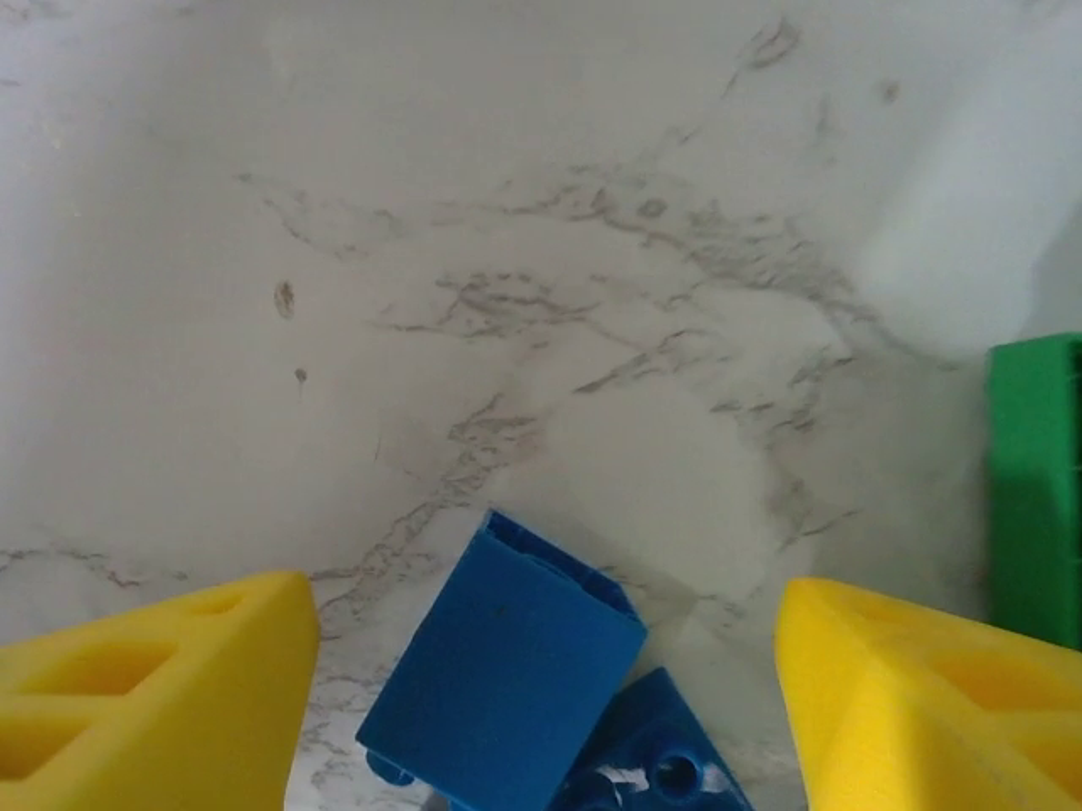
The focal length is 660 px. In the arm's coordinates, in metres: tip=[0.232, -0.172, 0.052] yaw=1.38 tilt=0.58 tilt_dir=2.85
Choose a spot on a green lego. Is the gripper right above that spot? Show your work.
Green lego: pixel (1035, 375)
Going straight down, the gripper lands at: (542, 594)
Offset right in the picture ≈ 0.092 m
Offset up in the picture ≈ 0.037 m
Picture right, in the arm's axes = (cos(yaw), sin(yaw)) = (cos(1.38), sin(1.38)) = (0.190, 0.982)
Picture up, in the arm's axes = (-sin(yaw), cos(yaw)) = (-0.982, 0.190)
Move = offset right × picture right + offset up × picture up = 0.092 × (0.190, 0.982) + 0.037 × (-0.982, 0.190) = (-0.019, 0.097) m
Target = tip + move = (0.232, -0.172) + (-0.019, 0.097) = (0.213, -0.075) m
Length of the move = √((-0.019)² + 0.097²) = 0.099 m
Lined up (within 0.02 m)? 0.099 ≥ 0.02, so no
